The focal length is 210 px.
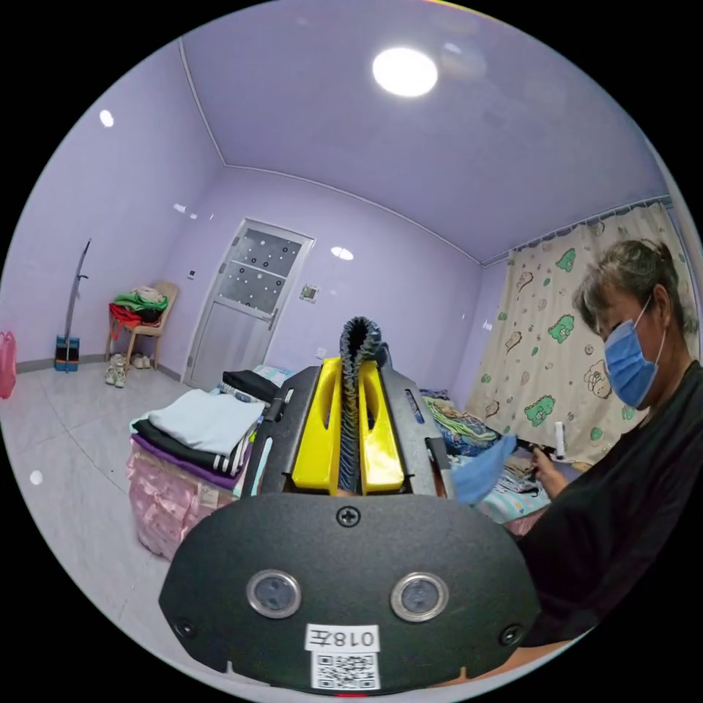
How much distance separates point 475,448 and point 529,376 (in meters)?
0.925

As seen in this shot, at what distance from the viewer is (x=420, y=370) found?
2916 millimetres

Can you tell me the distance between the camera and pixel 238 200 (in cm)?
225.7

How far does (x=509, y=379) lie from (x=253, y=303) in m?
3.276

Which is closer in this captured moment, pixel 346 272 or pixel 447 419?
pixel 447 419

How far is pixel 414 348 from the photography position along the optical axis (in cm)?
288.0

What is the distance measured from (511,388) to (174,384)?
4179 mm

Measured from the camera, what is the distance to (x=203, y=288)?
2.310 meters

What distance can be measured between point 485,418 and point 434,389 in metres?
0.992

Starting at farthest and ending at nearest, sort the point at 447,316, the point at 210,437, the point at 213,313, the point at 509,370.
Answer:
the point at 447,316, the point at 213,313, the point at 509,370, the point at 210,437

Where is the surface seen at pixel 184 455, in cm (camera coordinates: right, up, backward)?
(-53.7, -30.5, -47.3)

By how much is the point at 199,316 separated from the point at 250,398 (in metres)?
2.159

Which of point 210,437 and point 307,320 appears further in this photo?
point 307,320

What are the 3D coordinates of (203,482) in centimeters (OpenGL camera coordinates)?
(-47.6, -39.1, -47.6)

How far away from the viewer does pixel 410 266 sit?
9.153ft

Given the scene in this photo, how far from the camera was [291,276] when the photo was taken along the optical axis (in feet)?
8.318

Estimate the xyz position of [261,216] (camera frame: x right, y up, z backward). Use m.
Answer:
(-1.324, 2.033, -2.366)

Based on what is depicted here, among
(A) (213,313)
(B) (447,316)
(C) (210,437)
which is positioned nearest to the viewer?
(C) (210,437)

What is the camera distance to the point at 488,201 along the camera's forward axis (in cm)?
174.8

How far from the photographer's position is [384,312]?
276.7 cm

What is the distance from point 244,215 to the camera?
7.591ft

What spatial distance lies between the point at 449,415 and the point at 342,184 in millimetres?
3461

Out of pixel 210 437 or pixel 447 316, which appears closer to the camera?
pixel 210 437
